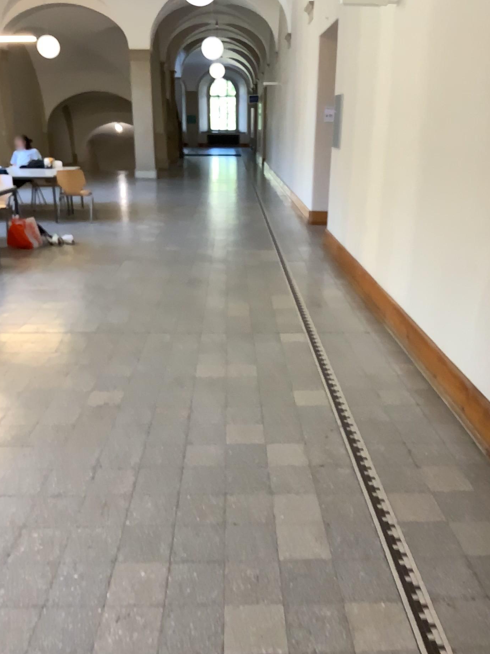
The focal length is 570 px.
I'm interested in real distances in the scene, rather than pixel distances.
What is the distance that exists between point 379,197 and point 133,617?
3.83m

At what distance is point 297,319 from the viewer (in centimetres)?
461

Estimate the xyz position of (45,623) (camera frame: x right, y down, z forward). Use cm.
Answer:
(-64, 95, 185)

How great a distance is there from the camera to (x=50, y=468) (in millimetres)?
2659

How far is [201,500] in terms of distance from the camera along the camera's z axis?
96.4 inches

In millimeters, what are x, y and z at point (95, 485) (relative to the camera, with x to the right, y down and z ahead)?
(-662, 699, 2543)

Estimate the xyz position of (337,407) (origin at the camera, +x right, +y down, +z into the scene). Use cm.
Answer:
(53, 46, 325)

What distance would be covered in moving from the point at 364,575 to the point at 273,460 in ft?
2.58

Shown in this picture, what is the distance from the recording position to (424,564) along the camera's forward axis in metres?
2.10

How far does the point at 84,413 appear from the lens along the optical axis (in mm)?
3141

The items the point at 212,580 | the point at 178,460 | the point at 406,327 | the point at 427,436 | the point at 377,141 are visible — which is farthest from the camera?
the point at 377,141

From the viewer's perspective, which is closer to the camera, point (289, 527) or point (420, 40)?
point (289, 527)

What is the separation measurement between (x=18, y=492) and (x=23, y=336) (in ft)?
6.39

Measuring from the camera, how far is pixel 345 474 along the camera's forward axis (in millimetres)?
2639

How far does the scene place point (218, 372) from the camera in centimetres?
366

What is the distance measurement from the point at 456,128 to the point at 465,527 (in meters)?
2.12

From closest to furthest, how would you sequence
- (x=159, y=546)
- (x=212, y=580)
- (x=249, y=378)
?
(x=212, y=580), (x=159, y=546), (x=249, y=378)

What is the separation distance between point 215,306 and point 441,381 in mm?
2148

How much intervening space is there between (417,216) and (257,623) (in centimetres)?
286

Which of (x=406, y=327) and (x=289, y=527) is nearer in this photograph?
(x=289, y=527)

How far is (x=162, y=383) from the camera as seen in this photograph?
11.5 feet

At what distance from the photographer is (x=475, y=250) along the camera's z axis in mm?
2961
